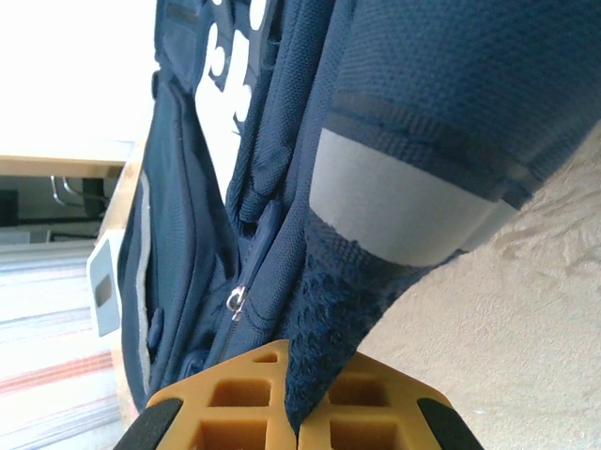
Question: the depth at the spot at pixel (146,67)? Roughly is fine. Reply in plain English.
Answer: Relative to the camera, the spot at pixel (146,67) sits at a depth of 21 inches.

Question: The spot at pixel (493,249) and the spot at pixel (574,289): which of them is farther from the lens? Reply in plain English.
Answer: In terms of distance to the camera, between the spot at pixel (493,249) and the spot at pixel (574,289) the larger belongs to the spot at pixel (493,249).

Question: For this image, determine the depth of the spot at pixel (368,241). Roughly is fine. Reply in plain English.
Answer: The range from the camera to the spot at pixel (368,241) is 2 inches.

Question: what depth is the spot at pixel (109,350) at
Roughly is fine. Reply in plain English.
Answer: The spot at pixel (109,350) appears at a camera distance of 31 inches.

